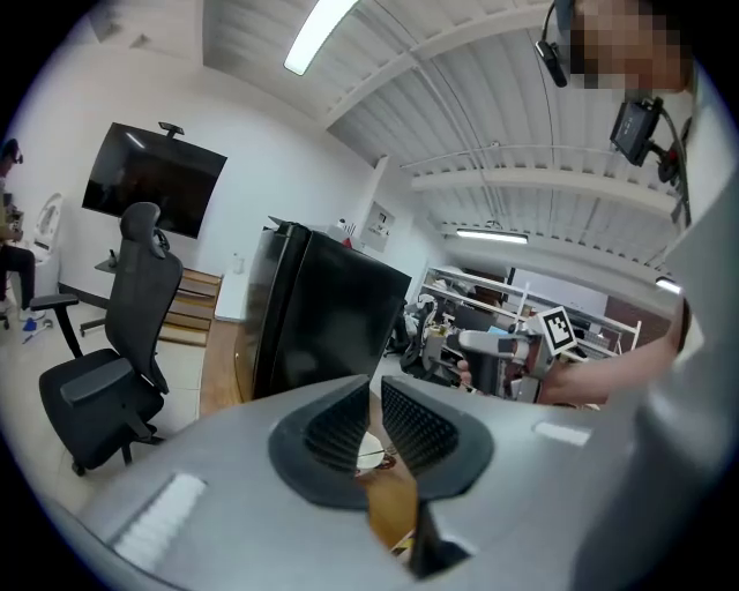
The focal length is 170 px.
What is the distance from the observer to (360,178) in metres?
2.103

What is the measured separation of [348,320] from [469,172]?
245.7cm

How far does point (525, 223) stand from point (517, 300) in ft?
11.192

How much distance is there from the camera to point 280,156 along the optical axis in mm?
1436

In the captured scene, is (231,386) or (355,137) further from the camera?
(355,137)

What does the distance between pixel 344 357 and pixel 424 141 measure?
239.0 centimetres

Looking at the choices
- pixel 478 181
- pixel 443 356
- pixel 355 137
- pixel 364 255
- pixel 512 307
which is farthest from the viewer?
pixel 512 307

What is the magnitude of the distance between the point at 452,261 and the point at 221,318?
4.803 metres

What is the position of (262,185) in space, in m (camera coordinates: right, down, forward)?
(-1.111, -1.109, 1.439)

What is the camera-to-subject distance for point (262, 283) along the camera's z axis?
32.3cm

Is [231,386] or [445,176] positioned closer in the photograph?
[231,386]

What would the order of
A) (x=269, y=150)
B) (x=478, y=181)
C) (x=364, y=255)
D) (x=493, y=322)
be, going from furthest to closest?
(x=493, y=322) → (x=478, y=181) → (x=269, y=150) → (x=364, y=255)

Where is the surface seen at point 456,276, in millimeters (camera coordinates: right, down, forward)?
(1810, -366, 3483)

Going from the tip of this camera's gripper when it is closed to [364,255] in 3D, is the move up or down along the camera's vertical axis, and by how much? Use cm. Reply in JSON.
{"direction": "up", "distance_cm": 13.6}

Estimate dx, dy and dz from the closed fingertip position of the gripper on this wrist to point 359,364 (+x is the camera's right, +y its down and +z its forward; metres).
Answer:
(-0.043, 0.153, 0.376)

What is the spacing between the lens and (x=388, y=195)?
88.74 inches

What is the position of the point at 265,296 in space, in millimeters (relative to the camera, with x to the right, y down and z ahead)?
(-200, 5, 297)

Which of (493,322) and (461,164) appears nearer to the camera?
(461,164)

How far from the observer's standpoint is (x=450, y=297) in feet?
11.809

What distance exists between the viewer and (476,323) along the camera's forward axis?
2399mm

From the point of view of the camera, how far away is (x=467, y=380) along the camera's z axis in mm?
237

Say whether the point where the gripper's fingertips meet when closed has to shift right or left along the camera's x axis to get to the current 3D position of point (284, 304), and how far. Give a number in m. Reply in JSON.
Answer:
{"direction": "left", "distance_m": 0.163}

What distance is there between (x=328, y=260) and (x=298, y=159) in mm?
2021

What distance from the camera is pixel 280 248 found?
11.16 inches

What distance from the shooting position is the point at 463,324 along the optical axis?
8.316 ft

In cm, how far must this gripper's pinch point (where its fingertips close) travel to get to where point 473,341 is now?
15.9

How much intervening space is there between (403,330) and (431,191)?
7.709ft
